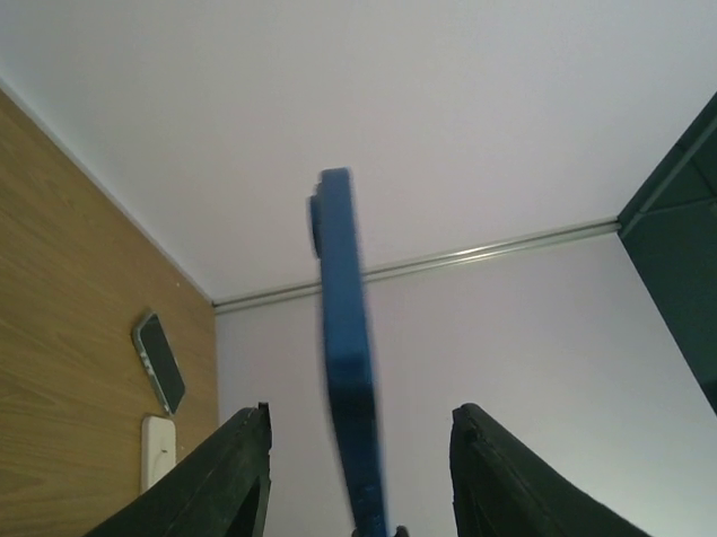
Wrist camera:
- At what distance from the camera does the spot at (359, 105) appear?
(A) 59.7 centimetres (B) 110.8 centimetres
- A
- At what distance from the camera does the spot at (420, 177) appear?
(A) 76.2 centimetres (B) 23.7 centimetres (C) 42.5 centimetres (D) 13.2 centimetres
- A
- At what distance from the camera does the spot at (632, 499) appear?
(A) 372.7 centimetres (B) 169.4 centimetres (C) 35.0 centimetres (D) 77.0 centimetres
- D
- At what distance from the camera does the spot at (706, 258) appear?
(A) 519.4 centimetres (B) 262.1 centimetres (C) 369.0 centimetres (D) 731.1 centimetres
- B
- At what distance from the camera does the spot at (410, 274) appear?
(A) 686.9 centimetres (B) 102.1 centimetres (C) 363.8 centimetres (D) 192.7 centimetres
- B
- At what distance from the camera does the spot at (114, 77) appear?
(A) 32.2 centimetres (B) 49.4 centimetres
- B
